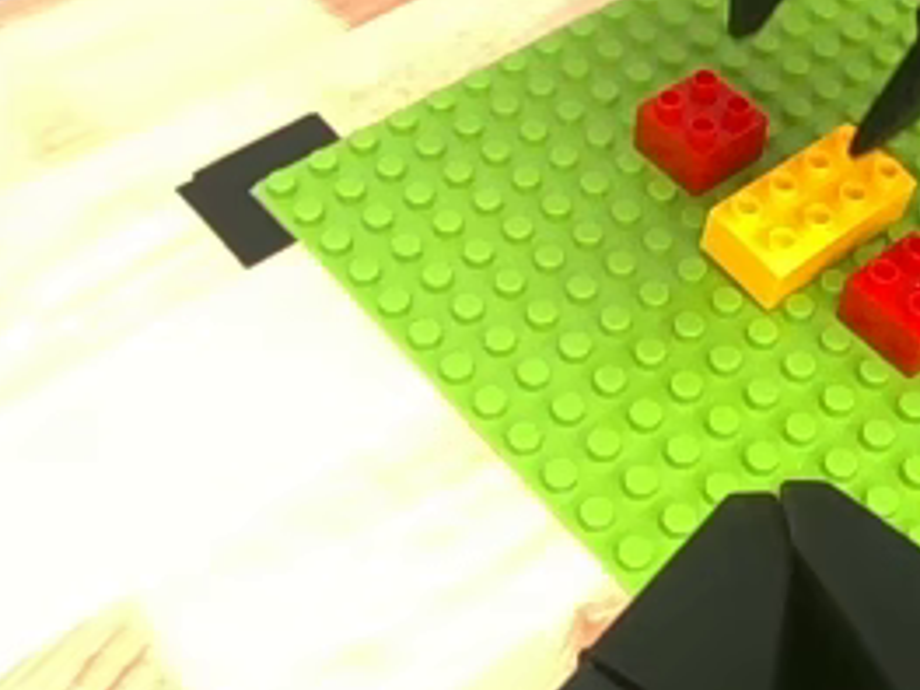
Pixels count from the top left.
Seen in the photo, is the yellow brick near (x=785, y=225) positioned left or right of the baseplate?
right
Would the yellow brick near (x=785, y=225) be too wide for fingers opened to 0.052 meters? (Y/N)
N
